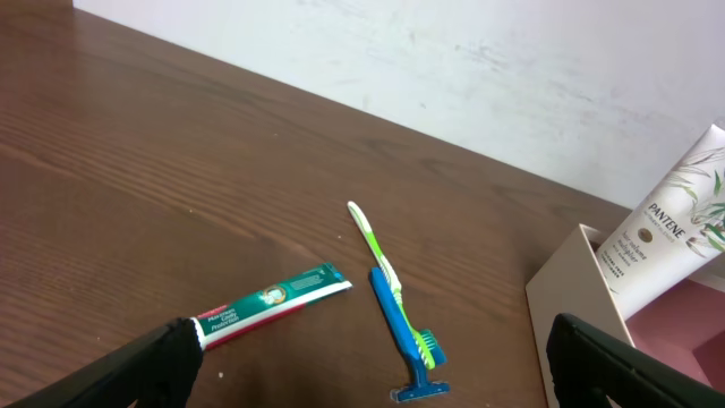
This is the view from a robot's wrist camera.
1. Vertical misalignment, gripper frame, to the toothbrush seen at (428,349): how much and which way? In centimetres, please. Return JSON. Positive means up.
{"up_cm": -14.4}
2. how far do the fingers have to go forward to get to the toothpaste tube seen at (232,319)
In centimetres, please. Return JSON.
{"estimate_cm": 10.8}
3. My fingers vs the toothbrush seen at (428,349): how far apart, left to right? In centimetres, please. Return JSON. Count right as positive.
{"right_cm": 4.7}
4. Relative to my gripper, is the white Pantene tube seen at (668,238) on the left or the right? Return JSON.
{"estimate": "right"}
